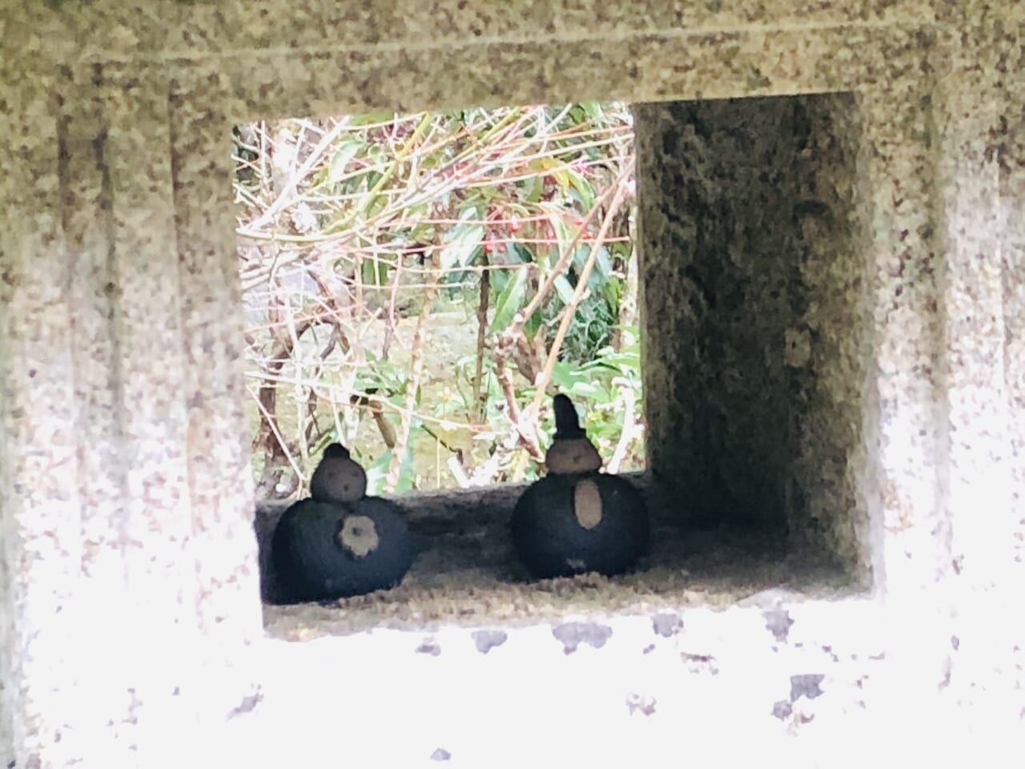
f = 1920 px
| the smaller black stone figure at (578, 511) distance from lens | 67.5 cm. |
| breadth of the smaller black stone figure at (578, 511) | 4.6 cm. |
